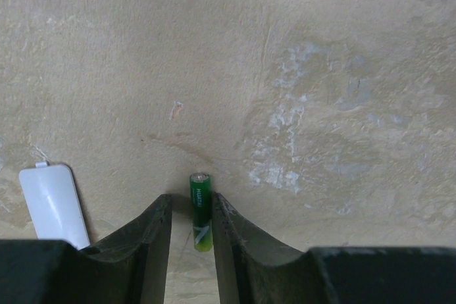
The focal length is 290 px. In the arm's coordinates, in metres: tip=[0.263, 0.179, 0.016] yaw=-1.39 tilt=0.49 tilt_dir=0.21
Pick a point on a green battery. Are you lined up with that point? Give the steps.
Green battery: at (201, 181)
Going straight down, the gripper lands at: (189, 200)
Offset right in the picture ≈ 0.006 m
Offset up in the picture ≈ 0.011 m
Picture right, in the arm's axes = (cos(yaw), sin(yaw)) = (cos(-1.39), sin(-1.39)) = (0.180, -0.984)
Picture up, in the arm's axes = (-sin(yaw), cos(yaw)) = (0.984, 0.180)
Move = offset right · picture right + offset up · picture up = 0.006 · (0.180, -0.984) + 0.011 · (0.984, 0.180) = (0.012, -0.004) m
Goal = tip + move = (0.263, 0.179) + (0.012, -0.004) = (0.275, 0.175) m
Length of the move = √(0.012² + (-0.004)²) = 0.013 m
Lined up (within 0.02 m)? 0.013 < 0.02, so yes
